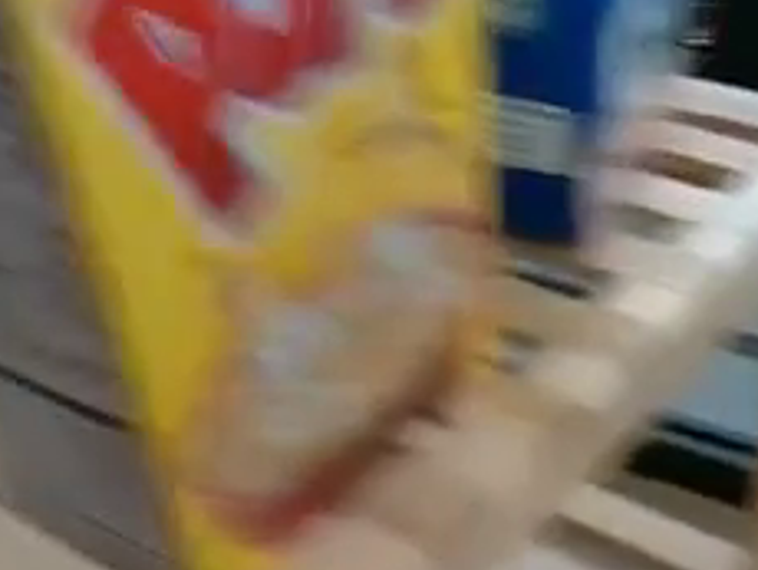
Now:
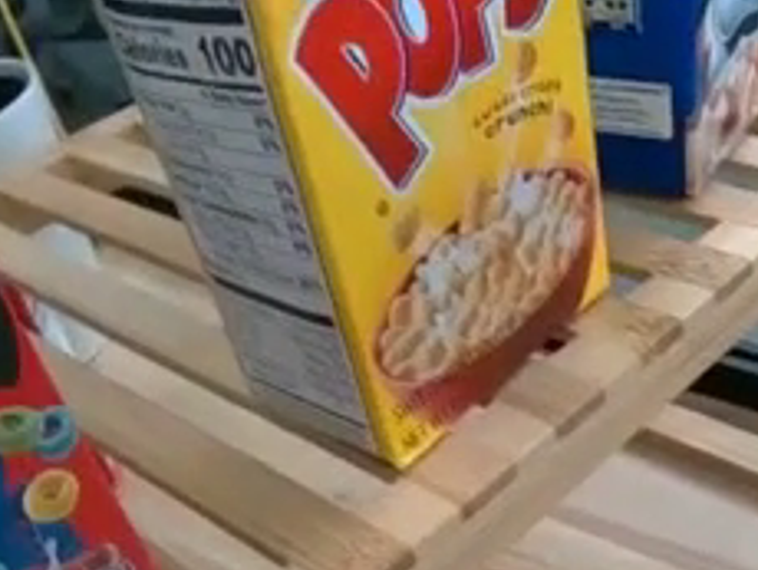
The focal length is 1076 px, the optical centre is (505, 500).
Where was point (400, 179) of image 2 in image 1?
[224, 217]
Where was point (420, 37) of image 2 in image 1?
[256, 16]
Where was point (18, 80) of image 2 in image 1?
out of view
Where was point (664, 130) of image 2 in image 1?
[556, 163]
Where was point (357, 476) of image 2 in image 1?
out of view
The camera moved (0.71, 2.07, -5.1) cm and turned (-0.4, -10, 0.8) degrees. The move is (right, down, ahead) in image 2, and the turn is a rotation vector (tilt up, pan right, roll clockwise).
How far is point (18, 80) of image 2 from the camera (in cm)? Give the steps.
Same point in image 1: out of view, so can't triangulate
Depth ≈ 54.8 cm
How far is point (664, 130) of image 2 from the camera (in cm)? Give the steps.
Same point in image 1: (556, 163)
Lens distortion: small
With the camera's turn undone = (556, 163) rotated by (0.4, 10, -0.8) degrees = (743, 145)
Disparity in x = 743 − 664 = 79 px
Pixels from centre = 743 − 505 = 238 px
Depth = (focal length × move right − pixels from centre × move ahead) ÷ disparity = (1076 × 0.71 − 238 × (-5.1)) ÷ 79 = (763.96 − (-1213.8)) ÷ 79 = 1977.76 ÷ 79 = 25.0 cm
